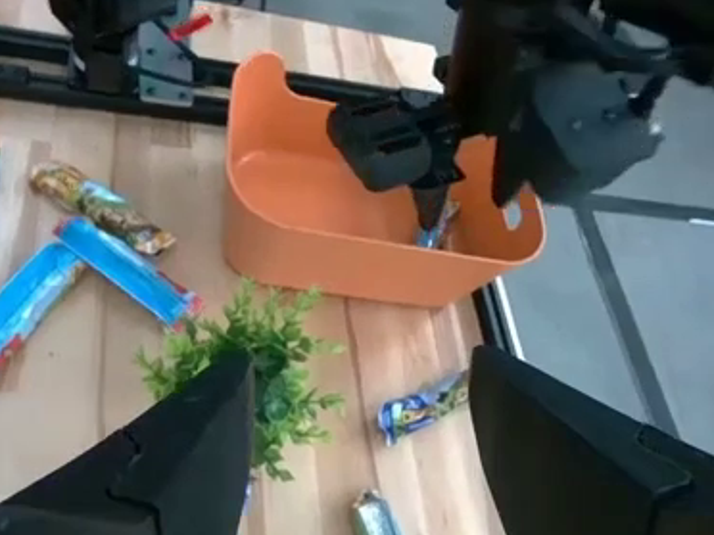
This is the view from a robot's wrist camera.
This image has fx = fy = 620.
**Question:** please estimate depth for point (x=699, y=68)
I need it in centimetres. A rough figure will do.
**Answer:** It's 25 centimetres away.

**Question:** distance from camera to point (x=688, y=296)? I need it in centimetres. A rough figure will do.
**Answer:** 207 centimetres.

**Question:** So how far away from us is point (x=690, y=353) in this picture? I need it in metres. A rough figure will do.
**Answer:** The camera is 1.94 metres from point (x=690, y=353).

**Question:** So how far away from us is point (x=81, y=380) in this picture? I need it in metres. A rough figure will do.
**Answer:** Depth: 0.46 metres.

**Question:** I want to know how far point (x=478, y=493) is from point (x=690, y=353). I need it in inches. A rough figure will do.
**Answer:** About 66 inches.

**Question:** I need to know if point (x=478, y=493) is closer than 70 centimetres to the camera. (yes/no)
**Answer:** Yes.

